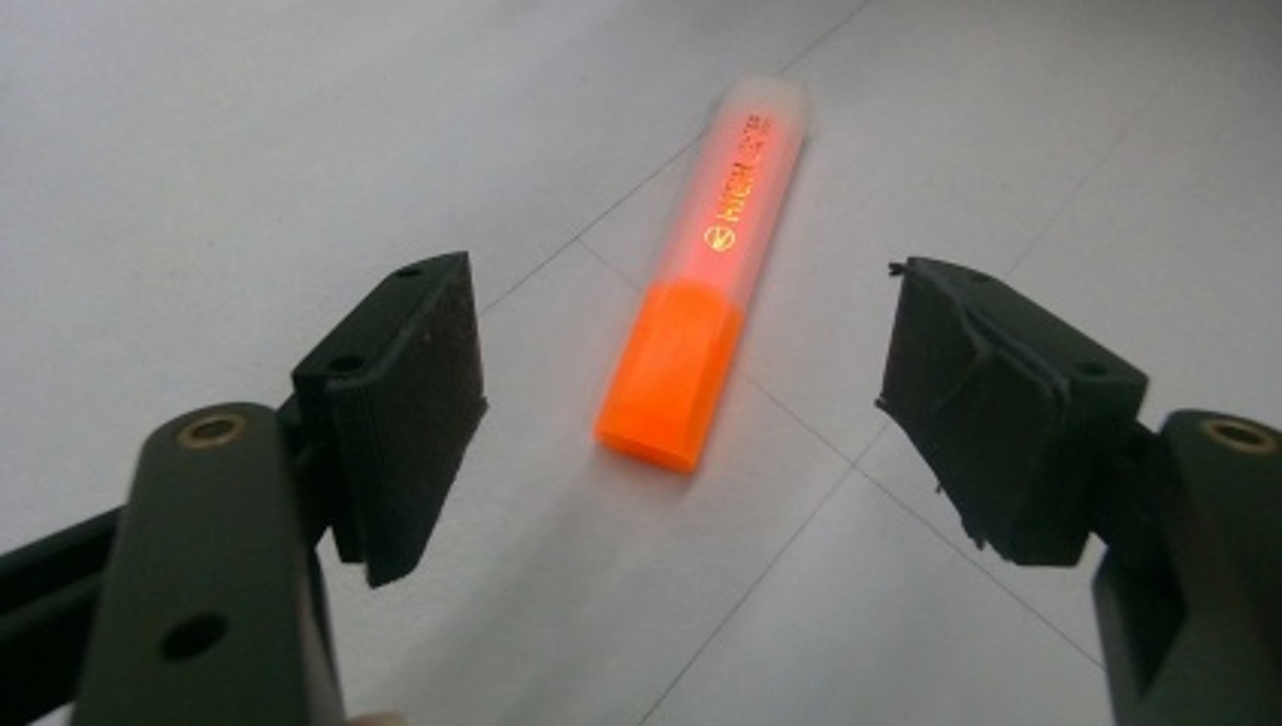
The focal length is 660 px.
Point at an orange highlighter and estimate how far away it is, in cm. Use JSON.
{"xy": [675, 364], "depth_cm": 14.7}
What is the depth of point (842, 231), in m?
0.18
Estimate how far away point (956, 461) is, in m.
0.09
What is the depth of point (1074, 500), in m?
0.08
